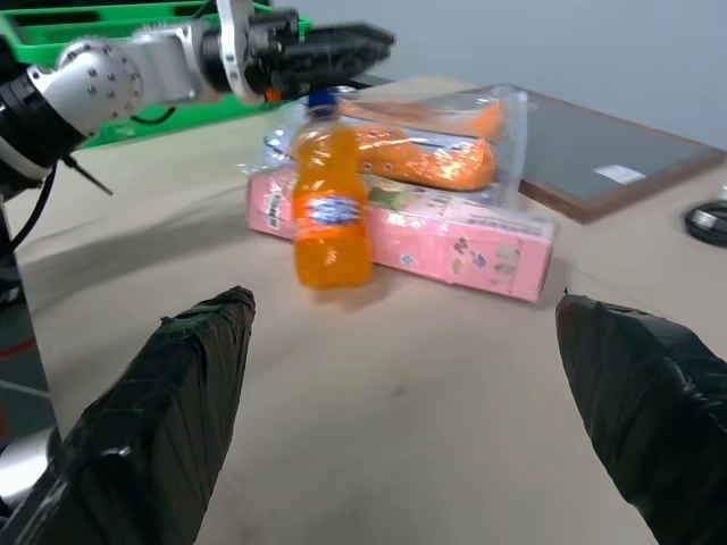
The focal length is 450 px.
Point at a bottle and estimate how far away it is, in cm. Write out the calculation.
Pixel: (329, 192)
Opposite edges: (293, 192), (366, 187)
Apparent size = √((366 − 293)² + (192 − 187)²) = 73 px
Real size ≈ 5.6 cm
Distance from the camera = focal length × real size ÷ apparent size = 450 × 5.6 ÷ 73 = 34.5 cm
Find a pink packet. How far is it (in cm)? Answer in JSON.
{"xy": [437, 235], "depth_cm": 34.8}
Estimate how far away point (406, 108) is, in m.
0.52
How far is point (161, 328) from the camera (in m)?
0.07
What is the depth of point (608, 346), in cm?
7.9
